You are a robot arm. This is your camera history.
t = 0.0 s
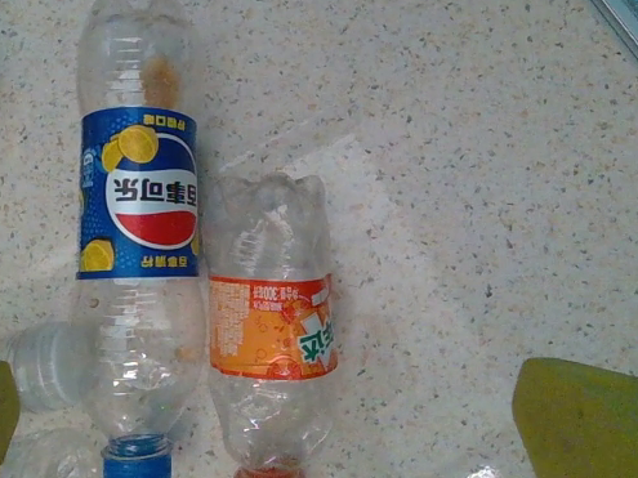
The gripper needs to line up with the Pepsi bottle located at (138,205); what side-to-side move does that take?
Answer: left 2.1 in
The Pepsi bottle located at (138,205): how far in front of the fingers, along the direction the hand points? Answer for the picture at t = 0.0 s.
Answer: around 5.0 in
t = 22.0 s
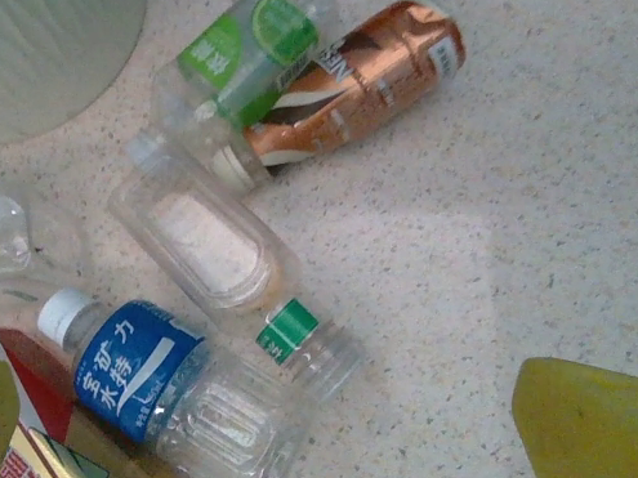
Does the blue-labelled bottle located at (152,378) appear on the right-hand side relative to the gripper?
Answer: no
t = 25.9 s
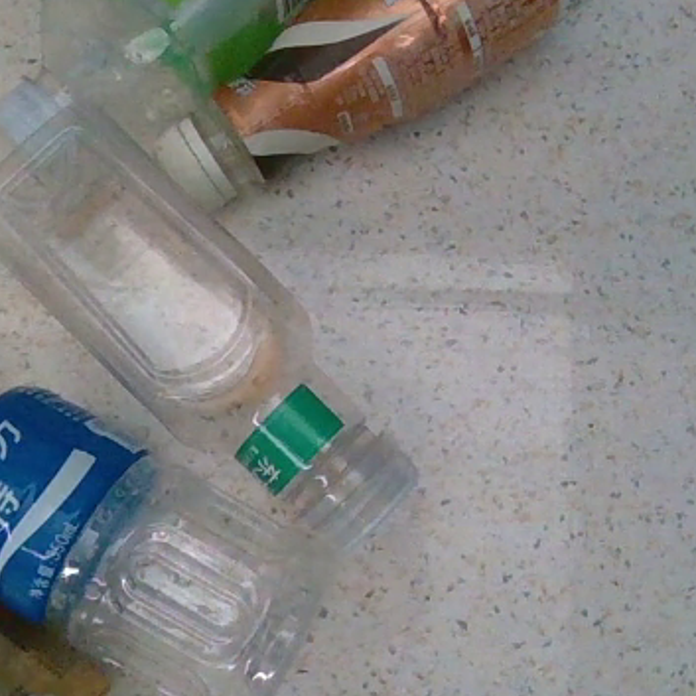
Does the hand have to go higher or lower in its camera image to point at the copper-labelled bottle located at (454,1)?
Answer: up
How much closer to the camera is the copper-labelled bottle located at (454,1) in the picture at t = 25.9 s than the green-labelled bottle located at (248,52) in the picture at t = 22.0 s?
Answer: 2.2 in
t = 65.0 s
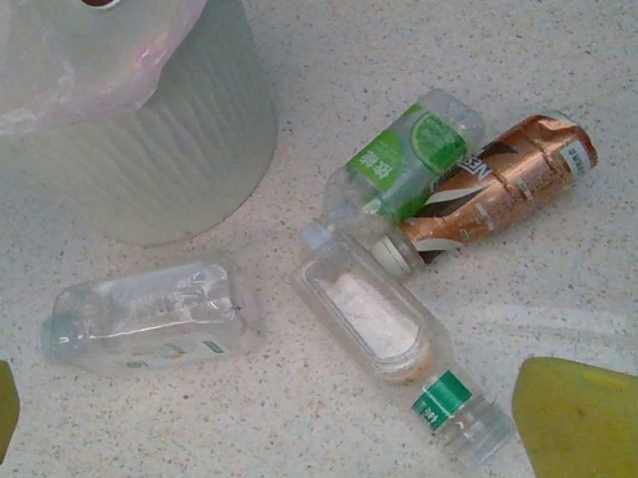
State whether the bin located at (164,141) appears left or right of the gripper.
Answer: left
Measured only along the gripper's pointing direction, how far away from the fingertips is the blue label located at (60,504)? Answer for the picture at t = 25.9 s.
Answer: around 4.4 in
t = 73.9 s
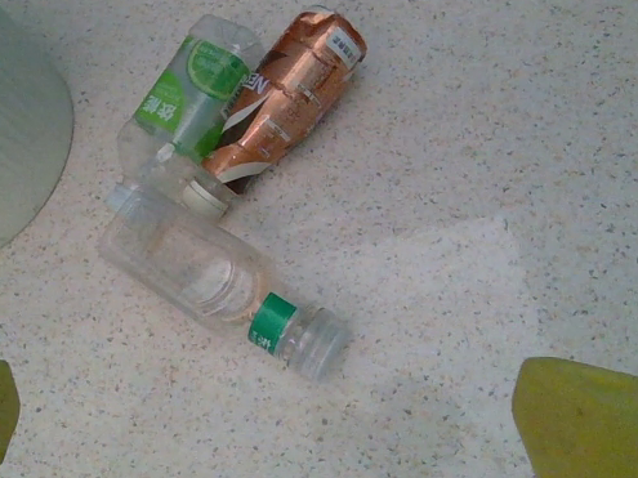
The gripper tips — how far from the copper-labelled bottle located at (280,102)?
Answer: around 10.2 in
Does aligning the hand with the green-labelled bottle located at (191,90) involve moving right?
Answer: no
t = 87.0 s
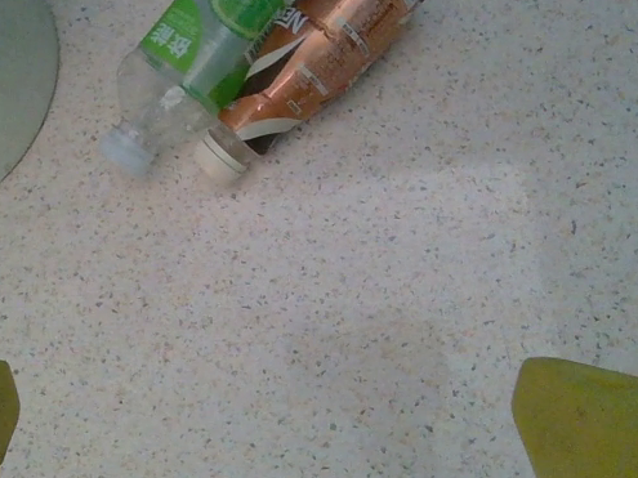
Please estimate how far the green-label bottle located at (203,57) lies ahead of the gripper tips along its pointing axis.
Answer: around 8.6 in
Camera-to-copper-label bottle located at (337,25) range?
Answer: around 10.4 in
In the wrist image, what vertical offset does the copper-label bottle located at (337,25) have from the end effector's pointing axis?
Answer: up 1.4 in
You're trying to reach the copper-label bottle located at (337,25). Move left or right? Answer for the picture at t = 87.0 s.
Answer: right
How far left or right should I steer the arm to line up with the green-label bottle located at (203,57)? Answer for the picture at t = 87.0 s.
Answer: left 1.3 in
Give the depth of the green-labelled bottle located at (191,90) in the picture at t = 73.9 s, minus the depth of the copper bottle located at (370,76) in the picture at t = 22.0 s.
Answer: 2.5 in
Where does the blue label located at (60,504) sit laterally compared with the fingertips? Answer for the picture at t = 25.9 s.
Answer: left 3.0 in
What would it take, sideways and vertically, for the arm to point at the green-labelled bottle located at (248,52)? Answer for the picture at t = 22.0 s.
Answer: left 0.3 in, then up 0.6 in
